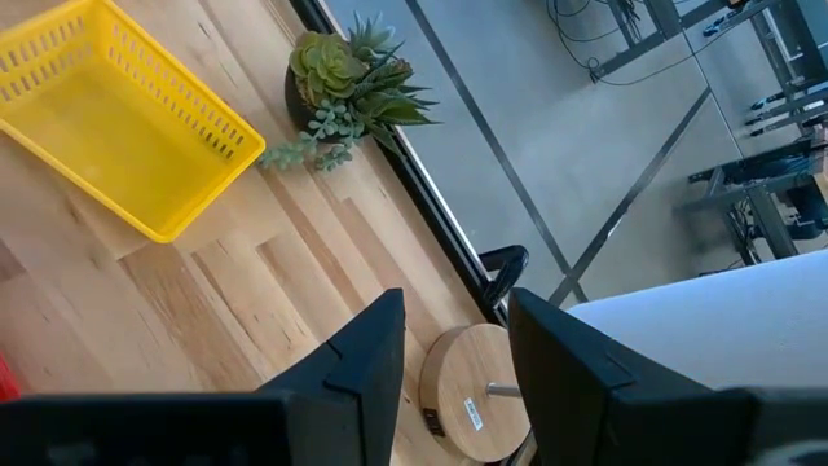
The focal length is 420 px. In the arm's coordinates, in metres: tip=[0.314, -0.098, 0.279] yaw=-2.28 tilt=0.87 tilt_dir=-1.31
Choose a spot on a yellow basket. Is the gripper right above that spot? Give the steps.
Yellow basket: pixel (108, 109)
Going straight down, the gripper lands at: (230, 351)
Offset right in the picture ≈ -0.120 m
Offset up in the picture ≈ 0.181 m
Picture right, in the arm's axes = (cos(yaw), sin(yaw)) = (cos(-2.28), sin(-2.28)) = (-0.651, -0.759)
Picture up, in the arm's axes = (-sin(yaw), cos(yaw)) = (0.759, -0.651)
Move = offset right × picture right + offset up × picture up = -0.120 × (-0.651, -0.759) + 0.181 × (0.759, -0.651) = (0.215, -0.027) m
New position = tip + move = (0.314, -0.098) + (0.215, -0.027) = (0.529, -0.125) m
Distance to move = √(0.215² + (-0.027)²) = 0.217 m
Lined up (within 0.02 m)? 0.217 ≥ 0.02, so no
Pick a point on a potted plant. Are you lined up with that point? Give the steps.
Potted plant: pixel (349, 95)
Going straight down, the gripper lands at: (230, 351)
Offset right in the picture ≈ 0.056 m
Offset up in the picture ≈ 0.223 m
Picture right, in the arm's axes = (cos(yaw), sin(yaw)) = (cos(-2.28), sin(-2.28)) = (-0.651, -0.759)
Picture up, in the arm's axes = (-sin(yaw), cos(yaw)) = (0.759, -0.651)
Move = offset right × picture right + offset up × picture up = 0.056 × (-0.651, -0.759) + 0.223 × (0.759, -0.651) = (0.133, -0.188) m
New position = tip + move = (0.314, -0.098) + (0.133, -0.188) = (0.447, -0.286) m
Distance to move = √(0.133² + (-0.188)²) = 0.230 m
Lined up (within 0.02 m)? 0.230 ≥ 0.02, so no
